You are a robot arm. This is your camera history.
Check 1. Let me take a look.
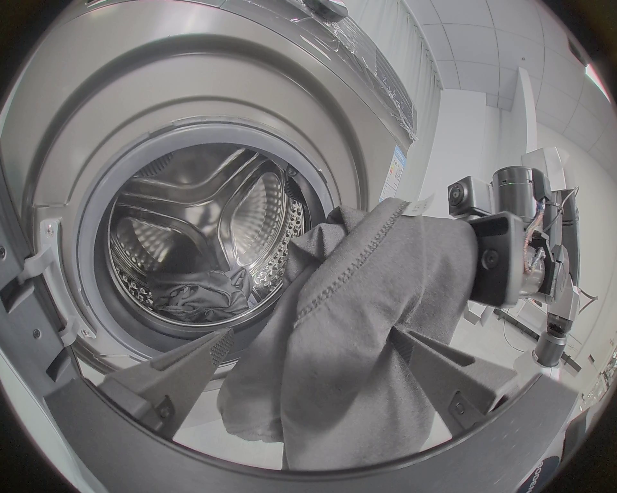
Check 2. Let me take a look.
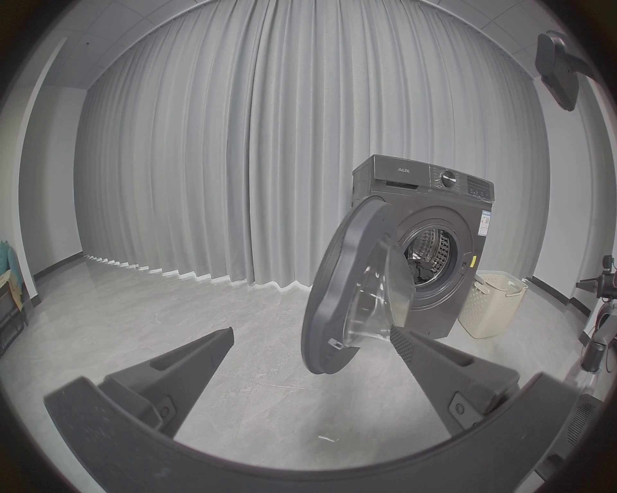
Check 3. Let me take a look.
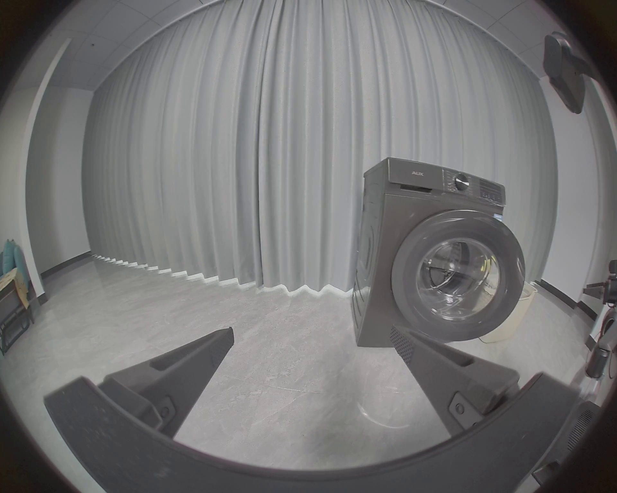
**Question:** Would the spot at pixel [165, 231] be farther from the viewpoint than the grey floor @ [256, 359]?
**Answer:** yes

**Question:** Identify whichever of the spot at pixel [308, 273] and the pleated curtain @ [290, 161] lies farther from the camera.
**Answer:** the spot at pixel [308, 273]

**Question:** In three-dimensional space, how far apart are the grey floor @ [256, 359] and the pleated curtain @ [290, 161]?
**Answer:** 110.1 centimeters

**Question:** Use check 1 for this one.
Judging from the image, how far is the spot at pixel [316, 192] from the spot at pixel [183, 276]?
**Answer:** 32.5 centimeters

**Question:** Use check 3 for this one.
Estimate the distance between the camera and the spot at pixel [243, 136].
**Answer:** 94.4 centimeters

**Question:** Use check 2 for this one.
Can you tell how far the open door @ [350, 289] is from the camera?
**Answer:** 26.3 centimeters

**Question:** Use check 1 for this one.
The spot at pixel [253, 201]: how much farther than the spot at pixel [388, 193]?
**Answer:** 16.8 centimeters

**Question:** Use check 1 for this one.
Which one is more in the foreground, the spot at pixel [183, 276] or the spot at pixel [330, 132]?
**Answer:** the spot at pixel [330, 132]

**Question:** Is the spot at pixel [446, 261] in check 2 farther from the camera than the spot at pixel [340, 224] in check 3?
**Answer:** no

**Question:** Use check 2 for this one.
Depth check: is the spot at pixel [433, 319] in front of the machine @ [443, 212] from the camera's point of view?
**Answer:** no

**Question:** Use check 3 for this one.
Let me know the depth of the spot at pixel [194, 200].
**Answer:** 109.7 centimeters

